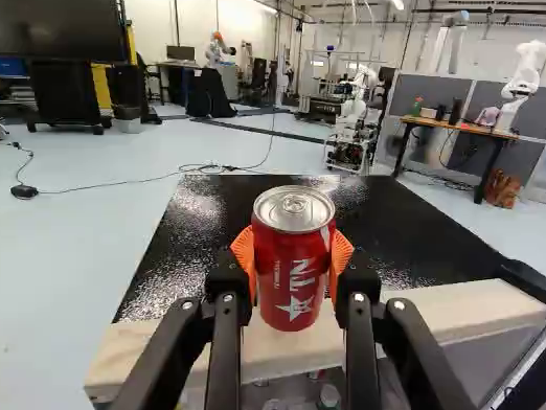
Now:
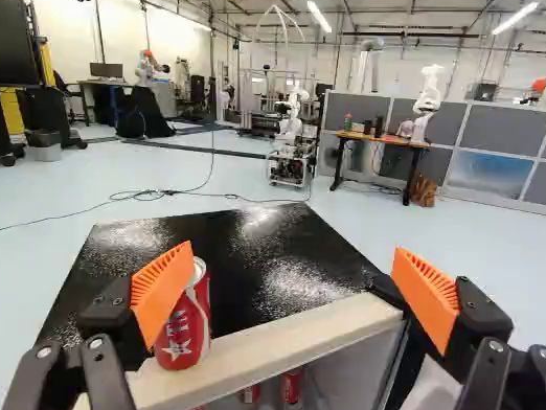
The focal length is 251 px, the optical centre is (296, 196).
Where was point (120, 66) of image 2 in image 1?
[193, 49]
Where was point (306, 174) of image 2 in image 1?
[365, 160]
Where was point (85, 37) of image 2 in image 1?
[163, 20]
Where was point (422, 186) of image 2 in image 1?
[500, 184]
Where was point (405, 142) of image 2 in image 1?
[487, 131]
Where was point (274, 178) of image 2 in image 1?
[331, 162]
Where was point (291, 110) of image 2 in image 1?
[356, 90]
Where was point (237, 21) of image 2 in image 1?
[303, 2]
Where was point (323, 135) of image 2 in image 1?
[386, 121]
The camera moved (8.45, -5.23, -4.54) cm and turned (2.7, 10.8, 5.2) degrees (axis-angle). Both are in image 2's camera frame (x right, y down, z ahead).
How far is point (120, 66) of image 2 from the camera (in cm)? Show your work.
Same point in image 1: (193, 49)
Lens distortion: small
Corrected for the turn = (193, 49) rotated by (-2.7, -10.8, -5.2) degrees = (122, 63)
Parallax in y = 63 − 66 = -3 px, too small to triangulate
Estimated depth ≈ 549.9 cm
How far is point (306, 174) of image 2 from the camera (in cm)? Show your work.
Same point in image 1: (365, 160)
Lens distortion: small
Corrected for the turn = (365, 160) rotated by (-2.7, -10.8, -5.2) degrees = (313, 169)
Parallax in x = 313 − 306 = 7 px, too small to triangulate
Estimated depth ≈ 315.4 cm
